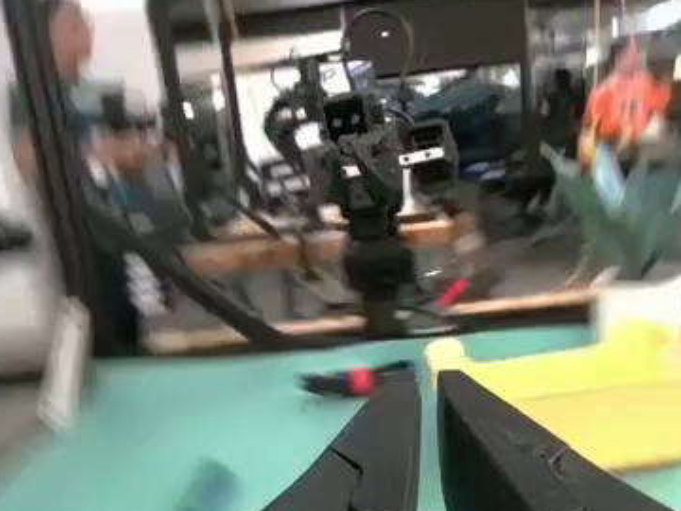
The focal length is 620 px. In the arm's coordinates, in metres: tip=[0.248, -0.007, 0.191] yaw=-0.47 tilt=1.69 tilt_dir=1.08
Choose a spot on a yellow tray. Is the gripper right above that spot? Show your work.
Yellow tray: pixel (617, 394)
Going straight down, the gripper lands: below the image
Offset right in the image ~ 0.137 m
Offset up in the image ~ 0.292 m
Image right, in the arm's axes = (cos(yaw), sin(yaw)) = (cos(-0.47), sin(-0.47)) = (0.892, -0.453)
Image up, in the arm's axes = (-sin(yaw), cos(yaw)) = (0.453, 0.892)
Move = offset right * image right + offset up * image up = 0.137 * (0.892, -0.453) + 0.292 * (0.453, 0.892) = (0.254, 0.198) m
Goal = tip + move = (0.248, -0.007) + (0.254, 0.198) = (0.502, 0.191) m
Distance to move = sqrt(0.254**2 + 0.198**2) = 0.322 m
Lined up (within 0.02 m)? 0.322 >= 0.02, so no
